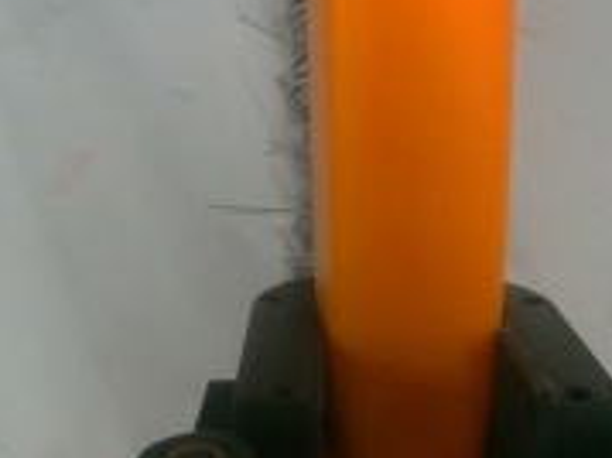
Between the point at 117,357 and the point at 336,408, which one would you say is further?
the point at 117,357

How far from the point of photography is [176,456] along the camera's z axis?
7.1 cm

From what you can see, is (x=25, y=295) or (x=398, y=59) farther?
(x=25, y=295)

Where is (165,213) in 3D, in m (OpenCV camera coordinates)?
(-0.031, -0.003, 0.169)

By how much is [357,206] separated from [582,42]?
90mm

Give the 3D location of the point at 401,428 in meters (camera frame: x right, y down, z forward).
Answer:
(0.012, 0.024, 0.088)

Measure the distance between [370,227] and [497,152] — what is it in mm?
17

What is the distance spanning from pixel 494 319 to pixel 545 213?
0.066 meters

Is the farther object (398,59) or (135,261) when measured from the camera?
(135,261)

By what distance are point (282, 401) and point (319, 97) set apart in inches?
1.48

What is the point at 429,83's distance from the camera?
3.29 inches

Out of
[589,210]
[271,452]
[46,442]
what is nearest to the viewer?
[271,452]

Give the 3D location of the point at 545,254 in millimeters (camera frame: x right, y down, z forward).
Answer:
(48, 5, 147)

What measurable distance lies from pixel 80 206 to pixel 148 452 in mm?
113

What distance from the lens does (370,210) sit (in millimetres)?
86

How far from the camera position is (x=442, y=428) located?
0.287ft

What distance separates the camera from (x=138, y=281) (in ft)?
0.551

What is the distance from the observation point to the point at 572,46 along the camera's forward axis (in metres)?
0.153

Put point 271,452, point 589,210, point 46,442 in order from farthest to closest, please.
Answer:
point 46,442 → point 589,210 → point 271,452

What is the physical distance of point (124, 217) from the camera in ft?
0.563

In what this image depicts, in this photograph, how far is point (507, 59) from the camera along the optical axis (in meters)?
0.087

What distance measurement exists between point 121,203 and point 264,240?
0.036 metres

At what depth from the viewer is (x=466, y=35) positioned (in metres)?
0.084
